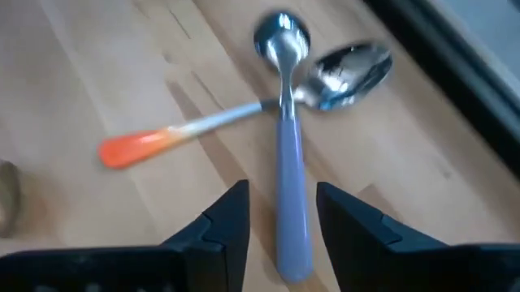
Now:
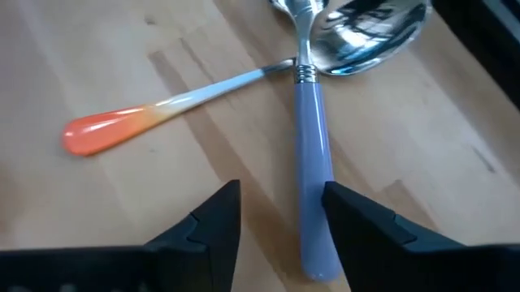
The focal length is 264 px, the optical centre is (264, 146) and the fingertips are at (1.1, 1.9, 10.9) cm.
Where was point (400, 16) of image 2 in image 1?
[369, 67]
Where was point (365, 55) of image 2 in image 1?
[343, 95]
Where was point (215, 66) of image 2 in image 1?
[222, 97]
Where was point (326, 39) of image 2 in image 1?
[310, 82]
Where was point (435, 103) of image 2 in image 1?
[405, 126]
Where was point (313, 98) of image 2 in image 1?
[292, 132]
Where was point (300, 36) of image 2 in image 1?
[283, 82]
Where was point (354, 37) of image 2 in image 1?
[333, 81]
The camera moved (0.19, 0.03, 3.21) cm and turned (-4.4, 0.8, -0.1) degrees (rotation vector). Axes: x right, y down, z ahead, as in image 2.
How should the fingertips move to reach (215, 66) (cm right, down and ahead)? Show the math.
Same point in image 1: (222, 97)
Lens distortion: small
Corrected for the turn = (222, 97) rotated by (4.4, -0.8, 0.1) degrees = (218, 75)
Disparity in y = 75 - 66 = 9 px, too small to triangulate
Depth by eye ~ 12.5 cm
Right of the camera = (x - centre x) * depth / focal length = (215 - 264) * 12.5 / 264 = -2.3 cm
Down from the camera = (y - centre y) * depth / focal length = (66 - 146) * 12.5 / 264 = -3.8 cm
From the fingertips = (right, down, depth) - fingertips = (-2.3, -3.8, 12.5) - (1.1, 1.9, 10.9) = (-3.4, -5.7, 1.6) cm
Is that point where the fingertips would close? no
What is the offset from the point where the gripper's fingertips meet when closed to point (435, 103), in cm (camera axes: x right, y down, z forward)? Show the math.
Same point in image 1: (405, 126)
Lens distortion: small
Corrected for the turn = (405, 126) rotated by (4.4, -0.8, 0.1) degrees = (402, 106)
Disparity in x = 402 - 435 = -33 px
Pixels from centre = 402 - 264 = 138 px
Depth = (focal length * move right - pixels from centre * move ahead) / disparity = (264 * 0.19 - 138 * 3.21) / (-33) = (50.16 - 442.98) / (-33) = -392.82 / (-33) = 11.9 cm
Right of the camera = (x - centre x) * depth / focal length = (435 - 264) * 11.9 / 264 = 7.7 cm
Down from the camera = (y - centre y) * depth / focal length = (103 - 146) * 11.9 / 264 = -1.9 cm
From the fingertips = (right, down, depth) - fingertips = (7.7, -1.9, 11.9) - (1.1, 1.9, 10.9) = (6.6, -3.8, 1.0) cm
Is that point where the fingertips would close? no
